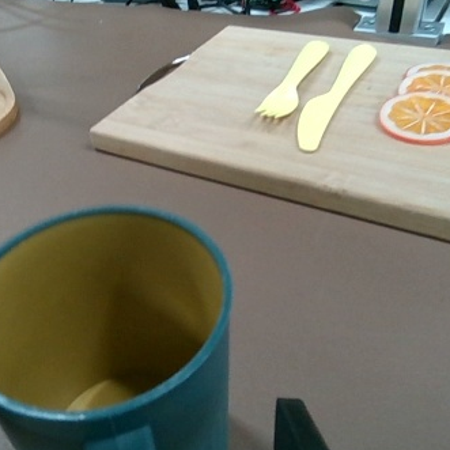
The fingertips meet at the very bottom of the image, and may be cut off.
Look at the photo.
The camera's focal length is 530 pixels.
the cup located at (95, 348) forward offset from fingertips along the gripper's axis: 2 inches
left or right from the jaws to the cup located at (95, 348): left
